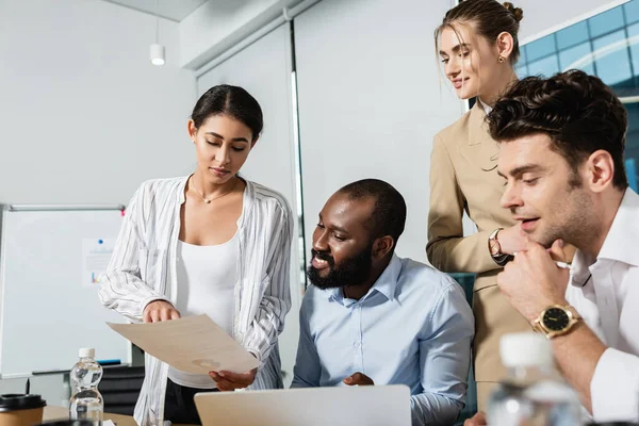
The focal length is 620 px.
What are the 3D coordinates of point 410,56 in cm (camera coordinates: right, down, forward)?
(47, -80, 317)

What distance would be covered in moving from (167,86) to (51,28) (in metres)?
0.89

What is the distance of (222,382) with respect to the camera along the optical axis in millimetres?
1469

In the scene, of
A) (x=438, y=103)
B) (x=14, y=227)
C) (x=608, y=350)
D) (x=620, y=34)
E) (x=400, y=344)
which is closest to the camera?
(x=608, y=350)

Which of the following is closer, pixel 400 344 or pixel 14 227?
pixel 400 344

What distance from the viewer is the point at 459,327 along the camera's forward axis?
5.26ft

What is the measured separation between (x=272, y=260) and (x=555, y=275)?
928 mm

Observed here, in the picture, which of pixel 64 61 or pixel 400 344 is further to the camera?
pixel 64 61

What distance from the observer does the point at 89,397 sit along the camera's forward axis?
4.79ft

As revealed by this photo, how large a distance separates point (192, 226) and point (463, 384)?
0.90 m

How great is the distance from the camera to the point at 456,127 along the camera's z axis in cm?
179

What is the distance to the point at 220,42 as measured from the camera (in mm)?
4449

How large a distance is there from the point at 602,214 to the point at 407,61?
2171 millimetres

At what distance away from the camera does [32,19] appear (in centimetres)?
427

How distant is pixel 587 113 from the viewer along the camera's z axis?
1201 millimetres

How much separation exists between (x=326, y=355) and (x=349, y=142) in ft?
6.44

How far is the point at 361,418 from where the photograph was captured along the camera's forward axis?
3.12 feet

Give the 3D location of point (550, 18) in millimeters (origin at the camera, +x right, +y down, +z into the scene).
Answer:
(918, -774, 2465)

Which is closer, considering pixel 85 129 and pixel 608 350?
pixel 608 350

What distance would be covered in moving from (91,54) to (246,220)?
126 inches

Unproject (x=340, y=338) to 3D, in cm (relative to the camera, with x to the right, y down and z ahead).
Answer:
(6, 35, 173)

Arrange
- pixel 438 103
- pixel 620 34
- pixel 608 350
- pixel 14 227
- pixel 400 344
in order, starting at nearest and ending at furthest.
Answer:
pixel 608 350
pixel 400 344
pixel 620 34
pixel 438 103
pixel 14 227

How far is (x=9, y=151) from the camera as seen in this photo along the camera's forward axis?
4.08 m
